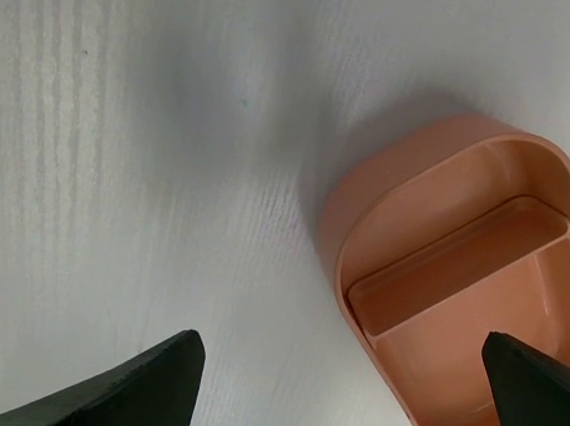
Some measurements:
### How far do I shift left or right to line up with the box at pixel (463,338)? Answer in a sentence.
Measured left/right from the fingertips, the box at pixel (463,338) sits 6.1 centimetres right.

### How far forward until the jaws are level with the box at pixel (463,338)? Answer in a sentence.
For the fingertips to be even with the box at pixel (463,338), the arm must advance 6.4 centimetres.

